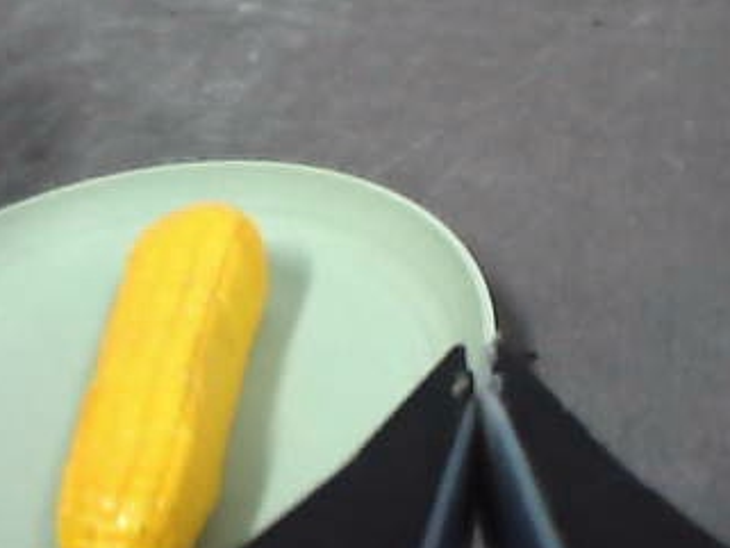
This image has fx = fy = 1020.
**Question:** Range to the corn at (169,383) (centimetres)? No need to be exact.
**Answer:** roughly 27 centimetres

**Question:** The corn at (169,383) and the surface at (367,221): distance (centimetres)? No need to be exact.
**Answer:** roughly 11 centimetres

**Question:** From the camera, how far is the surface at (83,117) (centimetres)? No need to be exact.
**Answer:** roughly 47 centimetres

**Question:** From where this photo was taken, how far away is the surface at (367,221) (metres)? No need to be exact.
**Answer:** roughly 0.35 metres

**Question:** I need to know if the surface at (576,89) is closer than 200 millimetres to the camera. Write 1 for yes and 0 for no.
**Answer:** 0

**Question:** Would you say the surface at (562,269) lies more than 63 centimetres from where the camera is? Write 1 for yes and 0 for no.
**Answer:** 0

